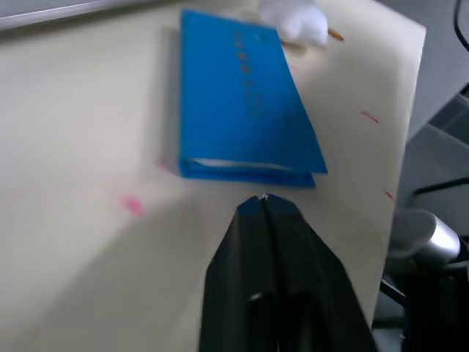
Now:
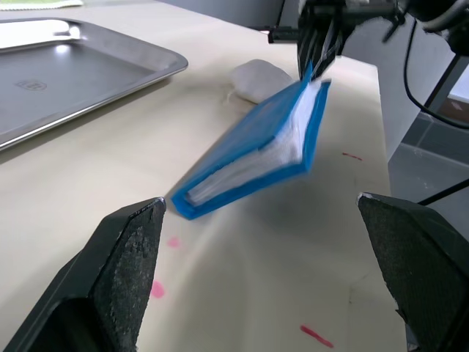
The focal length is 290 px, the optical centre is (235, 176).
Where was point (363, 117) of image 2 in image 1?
[394, 79]
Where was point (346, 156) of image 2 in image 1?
[363, 115]
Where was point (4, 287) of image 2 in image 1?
out of view
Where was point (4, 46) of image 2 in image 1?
out of view
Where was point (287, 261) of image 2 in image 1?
hidden
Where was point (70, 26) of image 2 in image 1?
out of view
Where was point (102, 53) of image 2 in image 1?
out of view
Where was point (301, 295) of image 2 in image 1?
hidden
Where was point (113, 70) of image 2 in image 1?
out of view
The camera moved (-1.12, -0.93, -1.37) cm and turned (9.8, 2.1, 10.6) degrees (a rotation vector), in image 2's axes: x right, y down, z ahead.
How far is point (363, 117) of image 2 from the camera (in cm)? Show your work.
Same point in image 1: (394, 79)
Lens distortion: small
With the camera's turn undone = (394, 79) rotated by (-9.8, -2.1, -10.6) degrees = (359, 108)
Shift in y = 108 - 117 = -9 px, too small to triangulate
Depth by eye ≈ 37.2 cm
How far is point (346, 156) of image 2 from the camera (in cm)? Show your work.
Same point in image 1: (363, 115)
Lens distortion: small
With the camera's turn undone = (363, 115) rotated by (-9.8, -2.1, -10.6) degrees = (339, 145)
Shift in y = 145 - 156 = -11 px
Pixels from centre = 145 - 176 = -31 px
Depth = (focal length · move down - pixels from centre · move ahead) / shift = (290 · (-0.93) - (-31) · (-1.37)) / (-11) = (-269.7 - 42.47) / (-11) = -312.17 / (-11) = 28.4 cm
